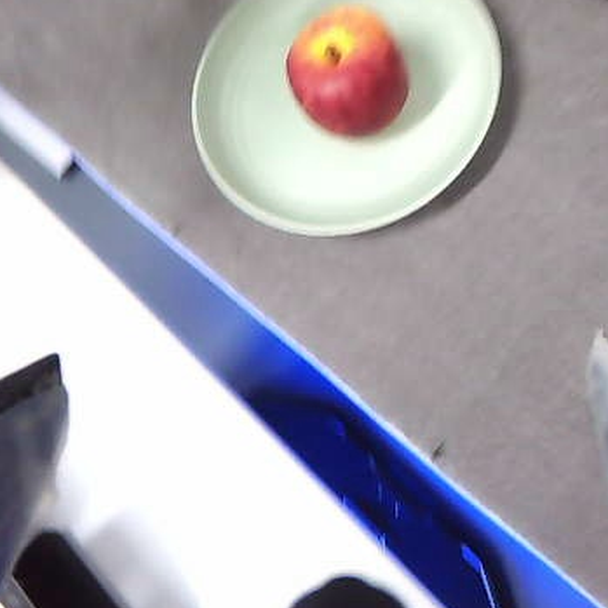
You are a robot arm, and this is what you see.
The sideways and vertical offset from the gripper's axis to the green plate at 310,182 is 0.6 in left and 3.3 in down.
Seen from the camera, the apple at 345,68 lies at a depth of 17.7 in.
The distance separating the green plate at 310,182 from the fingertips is 14.6 in.
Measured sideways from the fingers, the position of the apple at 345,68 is 0.3 in right.
